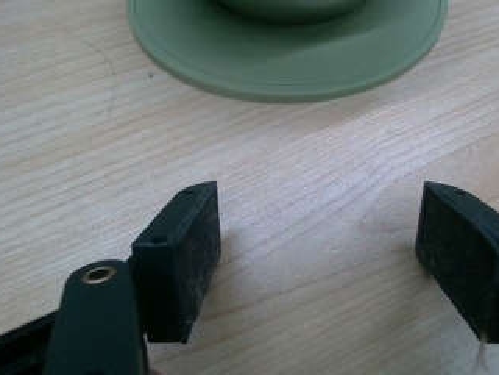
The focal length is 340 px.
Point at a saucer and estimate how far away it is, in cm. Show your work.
Location: (286, 50)
Edges: (145, 51), (428, 51)
Apparent size = 428 − 145 = 283 px
Real size ≈ 12.5 cm
Distance = focal length × real size ÷ apparent size = 340 × 12.5 ÷ 283 = 15.0 cm
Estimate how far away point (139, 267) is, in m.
0.06
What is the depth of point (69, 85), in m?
0.14
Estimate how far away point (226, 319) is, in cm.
9.7
